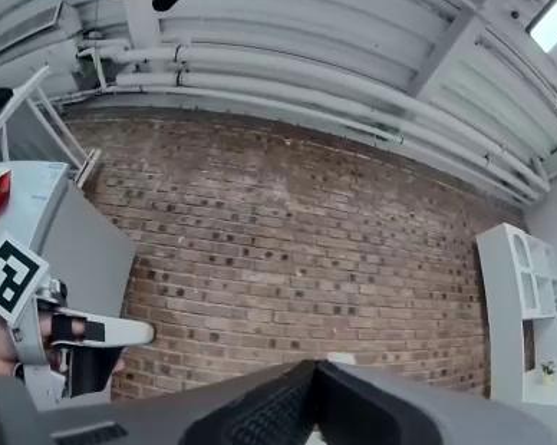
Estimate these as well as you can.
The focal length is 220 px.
distance from camera to the spot at 465,99: 4 ft.
the spot at 392,223 depth: 4 ft.
the spot at 444,172 z distance from camera: 5 ft.
camera range to the spot at 236,171: 4 ft.
camera-to-spot at 491,210 distance: 5 ft.
depth reading for the spot at 342,320: 3 ft.
Euclidean the spot at 342,320–the spot at 236,171: 3 ft.
